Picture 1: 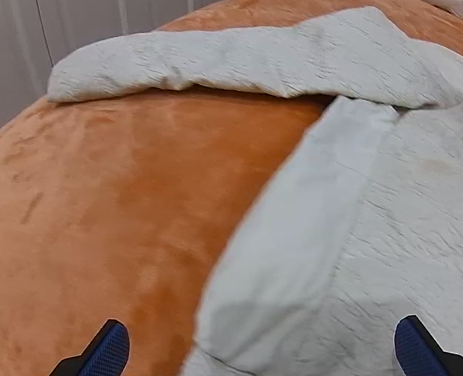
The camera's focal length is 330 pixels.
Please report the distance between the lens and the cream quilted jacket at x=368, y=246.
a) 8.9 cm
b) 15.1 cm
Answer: b
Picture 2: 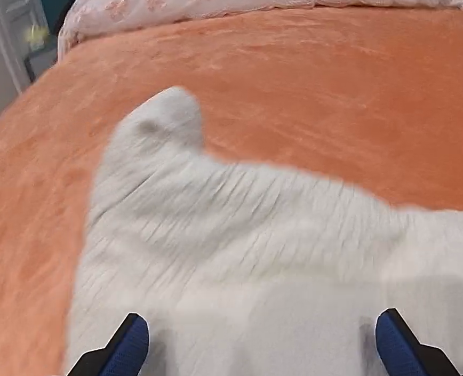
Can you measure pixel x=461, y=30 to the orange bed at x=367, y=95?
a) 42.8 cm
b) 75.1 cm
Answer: b
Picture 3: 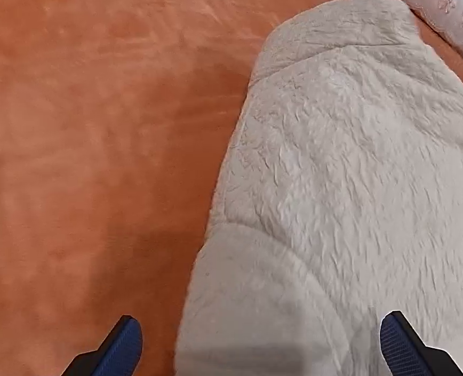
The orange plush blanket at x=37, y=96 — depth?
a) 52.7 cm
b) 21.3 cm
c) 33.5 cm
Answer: b
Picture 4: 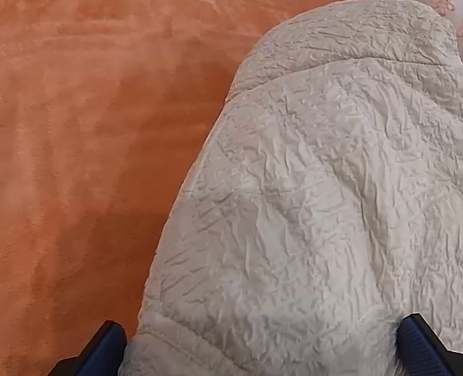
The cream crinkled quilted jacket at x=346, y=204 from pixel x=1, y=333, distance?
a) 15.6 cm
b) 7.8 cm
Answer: a
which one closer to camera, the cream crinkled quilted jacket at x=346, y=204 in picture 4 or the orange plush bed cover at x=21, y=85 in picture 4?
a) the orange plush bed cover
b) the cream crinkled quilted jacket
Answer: b
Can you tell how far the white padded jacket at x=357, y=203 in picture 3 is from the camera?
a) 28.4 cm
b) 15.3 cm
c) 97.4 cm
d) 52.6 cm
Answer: b
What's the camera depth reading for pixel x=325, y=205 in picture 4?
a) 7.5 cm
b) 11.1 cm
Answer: b
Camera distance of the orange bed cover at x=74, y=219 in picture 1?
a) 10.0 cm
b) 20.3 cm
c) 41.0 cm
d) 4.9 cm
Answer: b
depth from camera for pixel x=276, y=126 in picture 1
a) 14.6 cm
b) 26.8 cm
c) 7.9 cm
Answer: b
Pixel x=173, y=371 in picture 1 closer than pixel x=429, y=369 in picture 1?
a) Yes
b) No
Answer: b
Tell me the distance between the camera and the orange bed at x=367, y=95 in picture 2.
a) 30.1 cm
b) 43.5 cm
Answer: b
